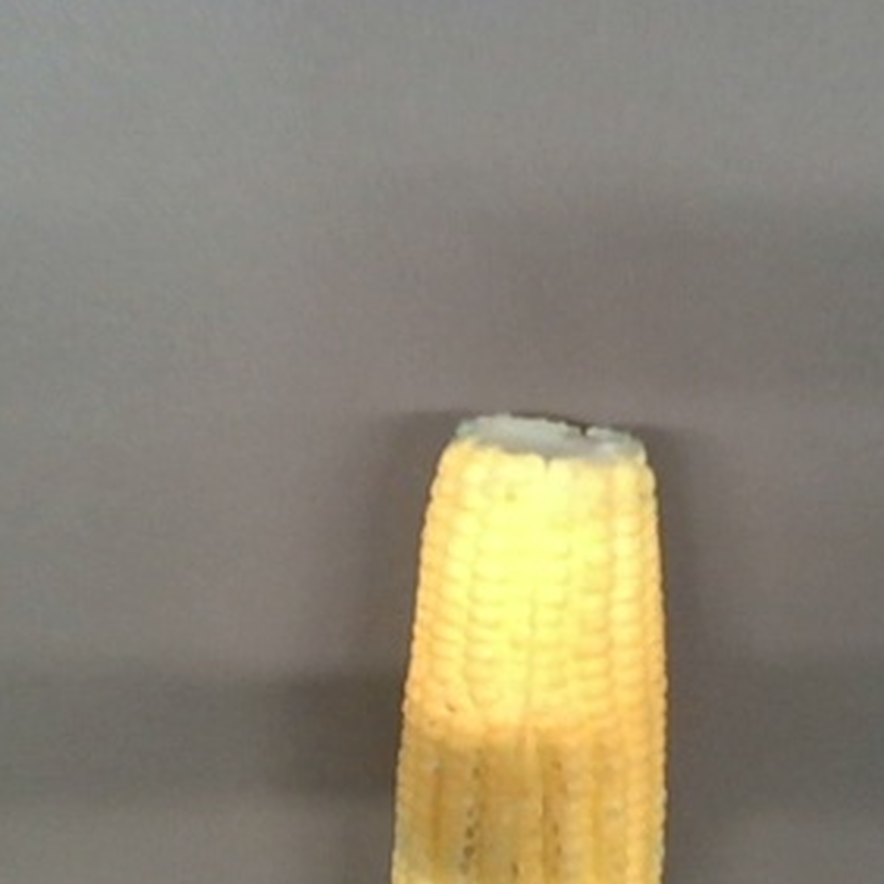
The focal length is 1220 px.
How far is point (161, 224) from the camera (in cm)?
21.3
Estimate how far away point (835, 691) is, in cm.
23.9
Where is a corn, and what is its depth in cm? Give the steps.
Position in the image: (531, 778)
Edge pixels: (398, 809), (658, 822)
Size in pixels = √((658 − 398)² + (822 − 809)²) = 260 px
Real size ≈ 4.5 cm
Distance = focal length × real size / size in pixels = 1220 × 4.5 / 260 = 21.1 cm
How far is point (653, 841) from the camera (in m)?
0.214
